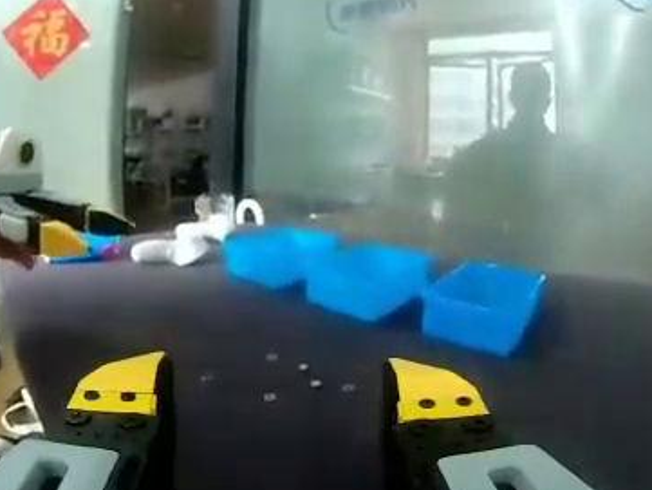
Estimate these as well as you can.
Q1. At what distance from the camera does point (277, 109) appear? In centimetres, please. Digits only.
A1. 94.4

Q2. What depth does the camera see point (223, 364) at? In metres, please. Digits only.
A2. 0.341

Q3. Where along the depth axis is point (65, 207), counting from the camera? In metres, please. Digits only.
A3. 0.314

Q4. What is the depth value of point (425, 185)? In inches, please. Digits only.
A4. 29.3

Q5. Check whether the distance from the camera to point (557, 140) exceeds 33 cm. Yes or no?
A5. Yes.

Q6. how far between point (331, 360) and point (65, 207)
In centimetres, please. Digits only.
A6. 30.1

